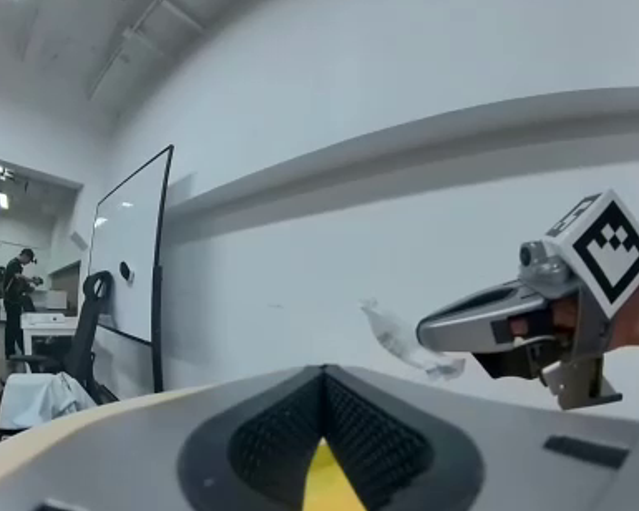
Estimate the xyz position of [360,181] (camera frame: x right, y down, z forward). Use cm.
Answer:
(14.8, -26.4, 86.3)

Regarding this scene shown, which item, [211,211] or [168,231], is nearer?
[211,211]

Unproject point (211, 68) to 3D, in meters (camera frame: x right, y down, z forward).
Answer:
(-0.684, -1.183, 1.281)

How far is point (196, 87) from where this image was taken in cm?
133.0

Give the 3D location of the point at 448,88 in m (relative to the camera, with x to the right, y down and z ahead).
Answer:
(0.372, -0.474, 0.585)

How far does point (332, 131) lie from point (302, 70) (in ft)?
1.27

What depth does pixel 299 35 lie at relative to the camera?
92.7 centimetres

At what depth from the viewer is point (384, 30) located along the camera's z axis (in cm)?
71.4

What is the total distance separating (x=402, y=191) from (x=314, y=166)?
1.080 feet

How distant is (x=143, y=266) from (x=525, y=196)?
1461 millimetres

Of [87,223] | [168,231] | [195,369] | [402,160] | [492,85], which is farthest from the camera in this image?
[87,223]

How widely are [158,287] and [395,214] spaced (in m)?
0.95

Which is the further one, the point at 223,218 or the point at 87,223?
the point at 87,223

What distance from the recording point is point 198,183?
1.10 metres

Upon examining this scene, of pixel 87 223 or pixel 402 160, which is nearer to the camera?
pixel 402 160

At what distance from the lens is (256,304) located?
3.381ft

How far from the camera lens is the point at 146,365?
1448 mm

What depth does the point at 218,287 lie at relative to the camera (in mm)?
1165

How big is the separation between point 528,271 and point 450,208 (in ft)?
1.92

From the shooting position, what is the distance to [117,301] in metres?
1.14

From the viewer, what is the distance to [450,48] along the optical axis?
1.938ft

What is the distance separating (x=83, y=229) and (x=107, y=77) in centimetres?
163.0

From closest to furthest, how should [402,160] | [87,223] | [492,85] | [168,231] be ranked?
[492,85], [402,160], [168,231], [87,223]
